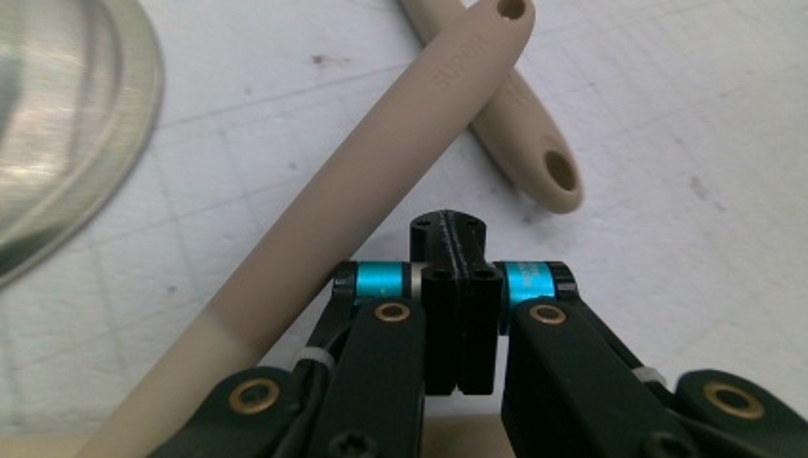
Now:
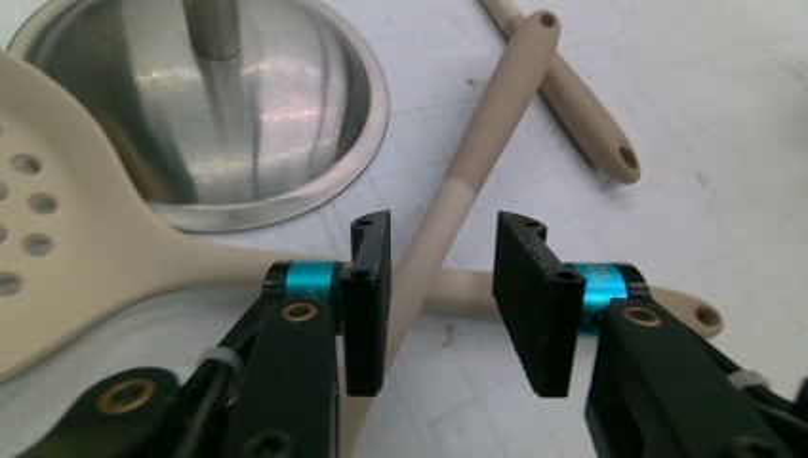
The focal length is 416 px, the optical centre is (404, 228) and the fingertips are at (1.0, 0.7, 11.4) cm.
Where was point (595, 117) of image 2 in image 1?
[509, 103]
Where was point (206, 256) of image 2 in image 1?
out of view
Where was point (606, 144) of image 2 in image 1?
[524, 147]
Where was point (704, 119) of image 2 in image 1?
[708, 89]
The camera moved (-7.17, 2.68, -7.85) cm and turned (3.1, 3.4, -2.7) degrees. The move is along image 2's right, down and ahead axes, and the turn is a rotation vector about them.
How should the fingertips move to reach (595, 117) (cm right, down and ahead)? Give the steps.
Match in image 1: (509, 103)
Lens distortion: small
With the camera's turn undone = (509, 103) rotated by (-3.1, -3.4, 2.7) degrees = (487, 133)
Disparity in x = 487 - 595 = -108 px
Pixels from centre = 487 - 404 = 83 px
Depth = (focal length * move right - pixels from centre * move ahead) / disparity = (416 * (-7.17) - 83 * (-7.85)) / (-108) = (-2982.72 - (-651.55)) / (-108) = -2331.17 / (-108) = 21.6 cm
Right of the camera = (x - centre x) * depth / focal length = (595 - 404) * 21.6 / 416 = 9.9 cm
Down from the camera = (y - centre y) * depth / focal length = (117 - 228) * 21.6 / 416 = -5.8 cm
Offset = (right, down, depth) - fingertips = (9.9, -5.8, 21.6) - (1.0, 0.7, 11.4) = (8.9, -6.5, 10.2) cm
Between the fingers? no
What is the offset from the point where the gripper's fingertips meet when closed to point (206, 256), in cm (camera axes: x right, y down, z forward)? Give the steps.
Match in image 1: out of view, so can't triangulate
Depth by eye ~ 13.4 cm
Right of the camera = (x - centre x) * depth / focal length = (206 - 404) * 13.4 / 416 = -6.4 cm
Down from the camera = (y - centre y) * depth / focal length = (256 - 228) * 13.4 / 416 = 0.9 cm
Offset = (right, down, depth) - fingertips = (-6.4, 0.9, 13.4) - (1.0, 0.7, 11.4) = (-7.4, 0.2, 2.0) cm
Between the fingers? no
